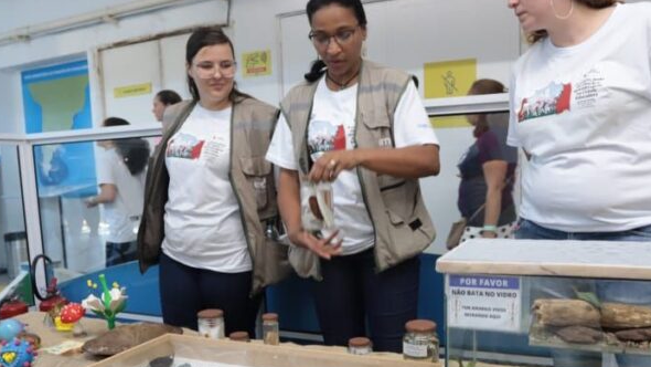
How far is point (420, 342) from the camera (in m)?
1.266
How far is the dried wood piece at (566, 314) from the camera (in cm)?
94.0
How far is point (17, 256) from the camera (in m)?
3.047
